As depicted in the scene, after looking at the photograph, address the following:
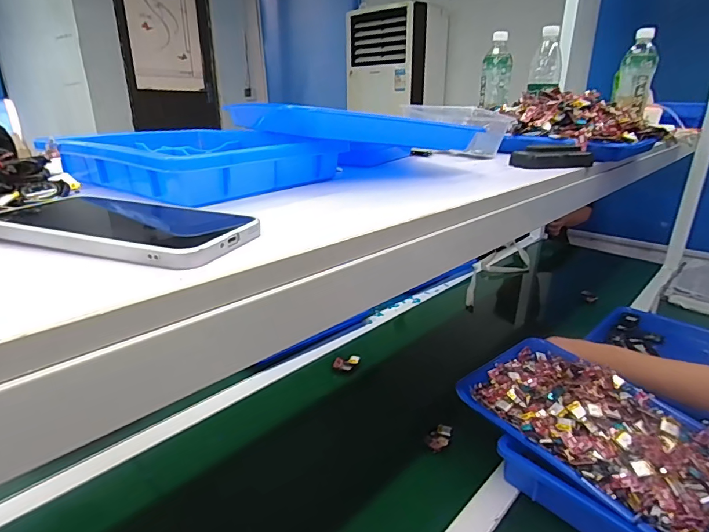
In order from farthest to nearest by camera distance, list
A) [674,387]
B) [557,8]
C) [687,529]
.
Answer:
1. [557,8]
2. [674,387]
3. [687,529]

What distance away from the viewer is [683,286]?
1140 mm

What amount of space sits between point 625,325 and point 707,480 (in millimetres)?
505

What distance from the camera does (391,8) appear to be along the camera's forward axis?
2106mm

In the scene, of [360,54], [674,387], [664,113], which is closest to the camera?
[674,387]

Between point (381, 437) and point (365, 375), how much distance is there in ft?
0.483

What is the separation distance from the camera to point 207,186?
0.357 metres

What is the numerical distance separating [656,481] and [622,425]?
0.069 metres

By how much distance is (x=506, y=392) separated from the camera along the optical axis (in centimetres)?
63.2

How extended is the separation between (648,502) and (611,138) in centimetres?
46.5

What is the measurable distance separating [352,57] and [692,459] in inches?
90.45

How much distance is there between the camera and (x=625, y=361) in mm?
757

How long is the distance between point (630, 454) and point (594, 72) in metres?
1.819

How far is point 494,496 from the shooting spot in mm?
580

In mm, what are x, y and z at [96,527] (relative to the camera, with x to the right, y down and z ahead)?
(-330, 333, 554)

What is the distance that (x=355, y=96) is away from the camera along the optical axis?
235.4 centimetres

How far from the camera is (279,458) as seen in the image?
686mm

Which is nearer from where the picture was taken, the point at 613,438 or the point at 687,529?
the point at 687,529

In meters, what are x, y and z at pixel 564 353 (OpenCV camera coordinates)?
(0.357, 0.148, 0.735)

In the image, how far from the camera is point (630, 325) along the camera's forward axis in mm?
961

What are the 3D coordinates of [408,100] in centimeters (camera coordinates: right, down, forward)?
(27.6, -84.2, 218.3)

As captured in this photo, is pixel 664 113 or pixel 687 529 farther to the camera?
pixel 664 113

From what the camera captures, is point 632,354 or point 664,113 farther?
point 664,113
